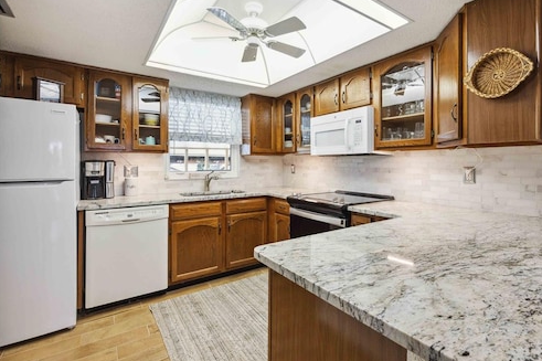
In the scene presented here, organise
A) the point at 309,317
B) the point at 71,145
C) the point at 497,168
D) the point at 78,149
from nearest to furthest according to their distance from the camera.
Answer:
the point at 309,317, the point at 497,168, the point at 71,145, the point at 78,149

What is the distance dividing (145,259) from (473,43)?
2.97 meters

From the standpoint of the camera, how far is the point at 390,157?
274 centimetres

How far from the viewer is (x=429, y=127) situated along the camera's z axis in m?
2.04

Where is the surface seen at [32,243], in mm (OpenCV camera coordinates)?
(-1614, 418, 2197)

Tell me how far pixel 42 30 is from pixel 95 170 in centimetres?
124

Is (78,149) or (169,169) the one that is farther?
(169,169)

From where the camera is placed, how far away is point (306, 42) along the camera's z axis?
2.54m

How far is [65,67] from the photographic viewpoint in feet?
8.69

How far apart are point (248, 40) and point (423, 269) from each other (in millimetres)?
1891

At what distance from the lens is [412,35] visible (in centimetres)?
189

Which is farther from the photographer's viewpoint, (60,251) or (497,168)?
(60,251)

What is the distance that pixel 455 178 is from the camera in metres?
2.19

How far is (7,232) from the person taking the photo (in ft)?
6.95

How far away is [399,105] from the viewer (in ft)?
7.64

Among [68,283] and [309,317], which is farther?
[68,283]

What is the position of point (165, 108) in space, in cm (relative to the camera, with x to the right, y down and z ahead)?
(-110, -77, 314)

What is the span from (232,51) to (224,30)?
37 centimetres

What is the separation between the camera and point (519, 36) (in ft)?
4.16

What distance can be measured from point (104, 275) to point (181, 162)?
147 centimetres

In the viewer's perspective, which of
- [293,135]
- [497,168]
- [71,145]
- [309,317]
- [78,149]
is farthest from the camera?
[293,135]

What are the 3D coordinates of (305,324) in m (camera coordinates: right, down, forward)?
(0.13, 0.50, 1.05)

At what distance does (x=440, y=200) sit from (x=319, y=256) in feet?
5.76
